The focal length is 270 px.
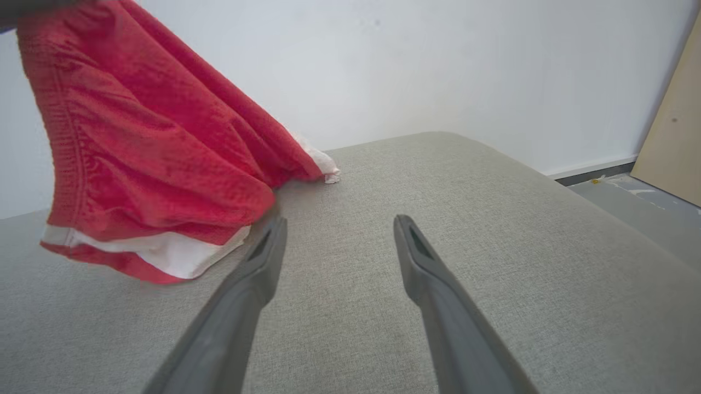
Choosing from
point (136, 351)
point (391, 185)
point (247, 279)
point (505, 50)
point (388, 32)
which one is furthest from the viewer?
point (505, 50)

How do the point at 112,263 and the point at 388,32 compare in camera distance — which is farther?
the point at 388,32

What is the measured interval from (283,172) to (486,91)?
59.2 centimetres

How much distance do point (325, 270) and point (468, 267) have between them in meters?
0.126

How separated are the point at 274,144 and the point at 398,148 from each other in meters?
0.238

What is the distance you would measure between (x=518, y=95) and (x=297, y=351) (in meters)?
0.800

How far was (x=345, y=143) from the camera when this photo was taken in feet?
2.190

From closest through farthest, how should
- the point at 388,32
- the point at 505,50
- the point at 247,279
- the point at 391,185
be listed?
the point at 247,279 < the point at 391,185 < the point at 388,32 < the point at 505,50

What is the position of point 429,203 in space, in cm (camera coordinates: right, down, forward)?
(9.1, -1.6, 30.8)

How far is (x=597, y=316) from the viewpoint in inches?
7.44

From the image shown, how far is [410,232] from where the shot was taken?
0.100 m

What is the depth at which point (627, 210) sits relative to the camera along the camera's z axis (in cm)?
72.8

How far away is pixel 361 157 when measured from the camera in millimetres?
438

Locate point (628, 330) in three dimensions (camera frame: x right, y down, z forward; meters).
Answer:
(0.197, 0.080, 0.179)

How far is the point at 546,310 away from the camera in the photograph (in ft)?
0.645

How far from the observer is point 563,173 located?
0.832 meters

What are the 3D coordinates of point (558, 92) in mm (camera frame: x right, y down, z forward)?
(561, -337, 702)

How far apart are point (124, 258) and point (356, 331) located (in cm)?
20.3

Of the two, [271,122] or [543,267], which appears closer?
[543,267]

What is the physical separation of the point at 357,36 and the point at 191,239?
0.534 metres

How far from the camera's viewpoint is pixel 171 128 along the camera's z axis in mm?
203

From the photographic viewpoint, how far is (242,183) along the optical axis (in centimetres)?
24.9

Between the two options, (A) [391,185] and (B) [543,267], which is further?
(A) [391,185]
